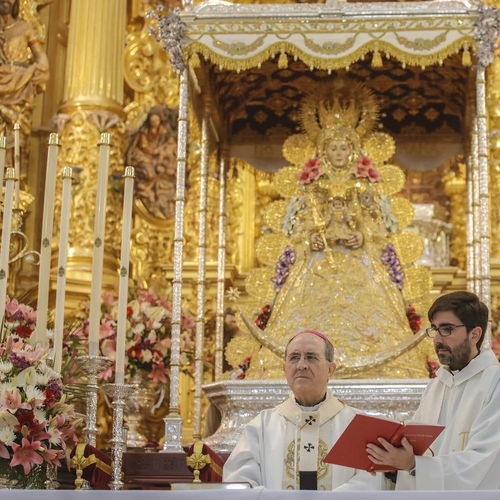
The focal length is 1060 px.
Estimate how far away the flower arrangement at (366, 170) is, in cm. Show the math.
Endpoints: (360, 156), (379, 181)
True size: about 22.5 cm
Apparent size = sqrt((379 - 360)^2 + (181 - 156)^2) = 31 px
Distance from the camera = focal length * true size / apparent size = 1060 * 22.5 / 31 = 769.4 cm
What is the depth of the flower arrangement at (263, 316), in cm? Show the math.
Endpoints: (270, 304), (258, 327)
True size: about 18.4 cm
Apparent size = sqrt((270 - 258)^2 + (327 - 304)^2) = 26 px
Distance from the camera = focal length * true size / apparent size = 1060 * 18.4 / 26 = 750.2 cm
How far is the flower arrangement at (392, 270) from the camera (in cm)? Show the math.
Endpoints: (385, 247), (402, 289)
True size: about 32.3 cm
Apparent size = sqrt((402 - 385)^2 + (289 - 247)^2) = 45 px
Distance from the camera = focal length * true size / apparent size = 1060 * 32.3 / 45 = 760.8 cm
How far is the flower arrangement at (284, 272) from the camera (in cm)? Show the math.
Endpoints: (293, 248), (274, 289)
True size: about 31.7 cm
Apparent size = sqrt((293 - 274)^2 + (289 - 248)^2) = 45 px
Distance from the camera = focal length * true size / apparent size = 1060 * 31.7 / 45 = 746.7 cm
